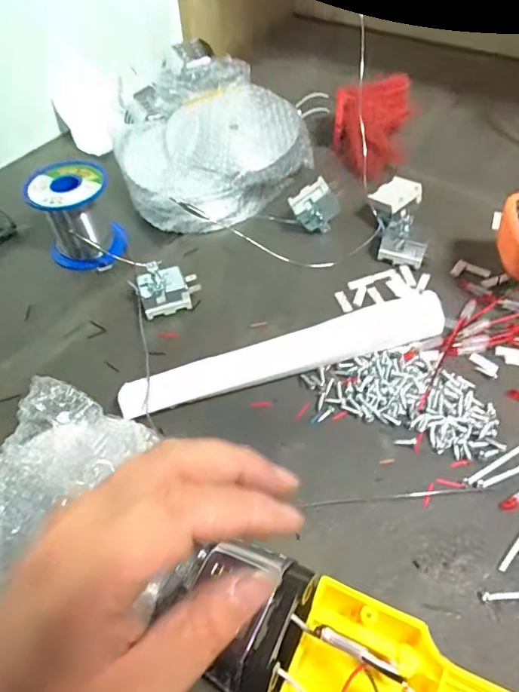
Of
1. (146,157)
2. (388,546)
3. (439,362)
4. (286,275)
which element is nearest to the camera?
(388,546)

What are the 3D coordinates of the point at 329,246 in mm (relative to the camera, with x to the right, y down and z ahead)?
(61, -87, 423)

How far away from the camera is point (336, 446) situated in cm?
29.9

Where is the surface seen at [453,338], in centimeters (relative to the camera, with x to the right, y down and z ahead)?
(13.8, -0.5, 34.4)

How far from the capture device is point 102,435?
0.261 metres

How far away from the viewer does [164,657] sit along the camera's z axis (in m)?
0.156

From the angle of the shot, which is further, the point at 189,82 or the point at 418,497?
the point at 189,82

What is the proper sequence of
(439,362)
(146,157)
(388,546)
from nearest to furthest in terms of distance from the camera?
(388,546)
(439,362)
(146,157)

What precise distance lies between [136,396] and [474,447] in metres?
0.209

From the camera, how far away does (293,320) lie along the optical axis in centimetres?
37.4

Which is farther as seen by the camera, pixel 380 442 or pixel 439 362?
pixel 439 362

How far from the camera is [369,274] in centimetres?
40.1

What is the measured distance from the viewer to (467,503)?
0.274m

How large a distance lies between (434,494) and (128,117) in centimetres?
47.0

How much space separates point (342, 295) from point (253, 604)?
10.06 inches

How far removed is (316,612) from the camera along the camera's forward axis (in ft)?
0.731

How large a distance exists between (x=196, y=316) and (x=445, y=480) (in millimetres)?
208

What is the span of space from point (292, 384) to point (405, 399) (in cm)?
7.4

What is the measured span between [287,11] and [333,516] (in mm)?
795

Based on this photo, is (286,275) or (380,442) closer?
(380,442)

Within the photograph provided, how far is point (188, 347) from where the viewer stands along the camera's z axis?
35.7 centimetres

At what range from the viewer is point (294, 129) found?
1.435 ft

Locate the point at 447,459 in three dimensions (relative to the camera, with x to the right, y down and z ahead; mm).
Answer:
(113, 68, 290)
